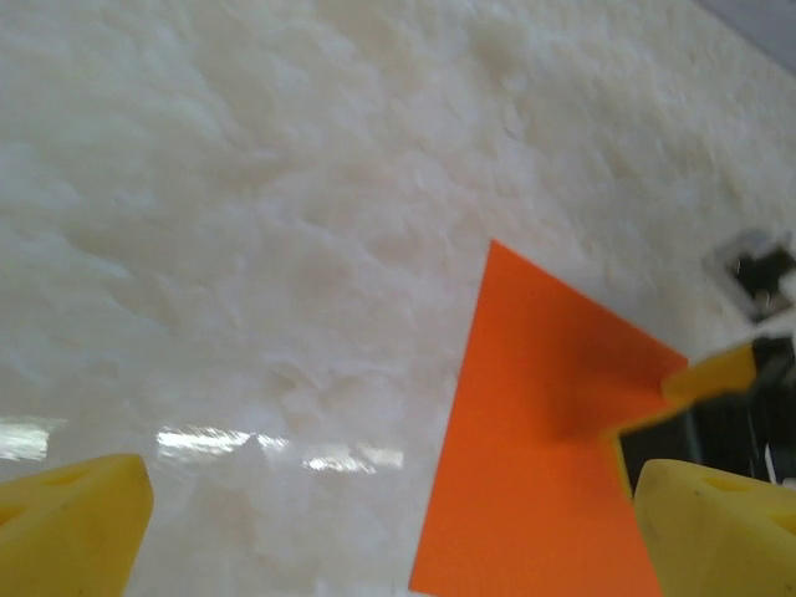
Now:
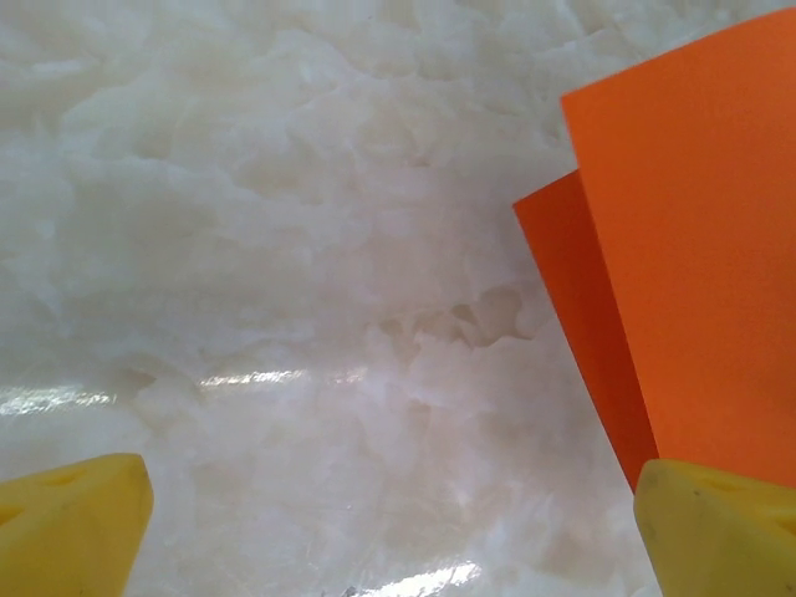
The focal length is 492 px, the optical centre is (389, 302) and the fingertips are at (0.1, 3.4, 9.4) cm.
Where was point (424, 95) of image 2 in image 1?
[496, 205]
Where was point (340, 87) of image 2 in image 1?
[441, 193]
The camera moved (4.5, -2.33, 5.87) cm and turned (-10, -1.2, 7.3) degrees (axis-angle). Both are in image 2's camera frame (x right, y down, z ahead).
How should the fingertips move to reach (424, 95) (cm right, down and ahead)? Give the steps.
Match in image 1: (496, 205)
Lens distortion: small
Without the rotation = (496, 205) rotated by (10, 1.2, -7.3) degrees = (493, 97)
Shift in x = 493 − 424 = 69 px
Pixels from centre = 493 − 389 = 104 px
Depth = (focal length × move right − pixels from centre × move ahead) / shift = (492 × 4.5 − 104 × 5.87) / 69 = (2214 − 610.48) / 69 = 1603.52 / 69 = 23.2 cm
Right of the camera = (x − centre x) × depth / focal length = (424 − 389) × 23.2 / 492 = 1.7 cm
Down from the camera = (y − centre y) × depth / focal length = (95 − 302) × 23.2 / 492 = -9.8 cm
Offset = (right, down, depth) − fingertips = (1.7, -9.8, 23.2) − (0.1, 3.4, 9.4) = (1.6, -13.2, 13.8) cm
Between the fingers? no
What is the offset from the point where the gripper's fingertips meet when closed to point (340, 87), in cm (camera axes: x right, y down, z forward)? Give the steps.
Match in image 1: (441, 193)
Lens distortion: small
Without the rotation = (441, 193) rotated by (10, 1.2, -7.3) degrees = (434, 91)
Shift in x = 434 − 340 = 94 px
Pixels from centre = 434 − 389 = 45 px
Depth = (focal length × move right − pixels from centre × move ahead) / shift = (492 × 4.5 − 45 × 5.87) / 94 = (2214 − 264.15) / 94 = 1949.85 / 94 = 20.7 cm
Right of the camera = (x − centre x) × depth / focal length = (340 − 389) × 20.7 / 492 = -2.1 cm
Down from the camera = (y − centre y) × depth / focal length = (87 − 302) × 20.7 / 492 = -9.0 cm
Offset = (right, down, depth) − fingertips = (-2.1, -9.0, 20.7) − (0.1, 3.4, 9.4) = (-2.2, -12.4, 11.3) cm
Between the fingers? no
